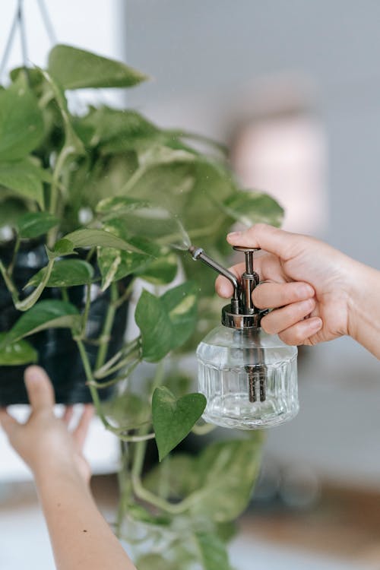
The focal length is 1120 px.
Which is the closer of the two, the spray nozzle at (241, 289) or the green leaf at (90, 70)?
spray nozzle

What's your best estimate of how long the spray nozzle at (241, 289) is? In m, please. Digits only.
0.072

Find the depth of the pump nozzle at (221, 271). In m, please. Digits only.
0.850

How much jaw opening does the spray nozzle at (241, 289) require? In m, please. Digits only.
0.036

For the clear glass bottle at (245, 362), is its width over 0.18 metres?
No.

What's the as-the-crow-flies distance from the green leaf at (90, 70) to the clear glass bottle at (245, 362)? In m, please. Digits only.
0.343

